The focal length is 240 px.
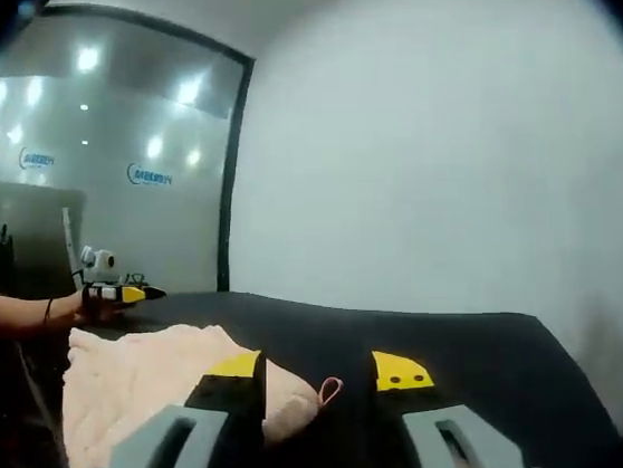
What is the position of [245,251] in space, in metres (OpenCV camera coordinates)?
(-0.315, 0.082, 1.083)

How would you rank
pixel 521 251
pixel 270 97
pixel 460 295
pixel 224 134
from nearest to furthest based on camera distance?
1. pixel 521 251
2. pixel 460 295
3. pixel 270 97
4. pixel 224 134

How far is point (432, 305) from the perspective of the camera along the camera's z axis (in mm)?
528

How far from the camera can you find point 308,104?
2.958 ft

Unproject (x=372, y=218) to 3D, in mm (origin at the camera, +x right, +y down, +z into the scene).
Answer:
(177, -47, 670)

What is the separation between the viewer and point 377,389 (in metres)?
0.067

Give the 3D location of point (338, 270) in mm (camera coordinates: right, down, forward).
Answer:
(86, 116, 733)

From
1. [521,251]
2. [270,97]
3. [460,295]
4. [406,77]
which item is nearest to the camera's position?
[521,251]

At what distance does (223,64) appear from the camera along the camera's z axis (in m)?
1.188

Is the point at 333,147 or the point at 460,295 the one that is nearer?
the point at 460,295

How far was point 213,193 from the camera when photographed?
118.0 centimetres

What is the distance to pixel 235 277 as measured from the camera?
1.128 metres

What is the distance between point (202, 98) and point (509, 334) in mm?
1607

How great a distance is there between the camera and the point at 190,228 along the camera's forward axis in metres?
1.075

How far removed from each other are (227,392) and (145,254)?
1112 millimetres

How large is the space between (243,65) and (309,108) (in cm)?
91.8

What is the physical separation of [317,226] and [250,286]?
0.460m

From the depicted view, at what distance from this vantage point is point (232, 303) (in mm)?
714

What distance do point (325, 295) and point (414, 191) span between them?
1.413ft

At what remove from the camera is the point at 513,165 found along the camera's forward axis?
40.4 cm

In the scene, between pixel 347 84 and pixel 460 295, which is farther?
pixel 347 84

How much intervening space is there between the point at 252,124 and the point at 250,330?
3.664 ft

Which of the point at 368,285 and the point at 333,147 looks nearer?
the point at 368,285
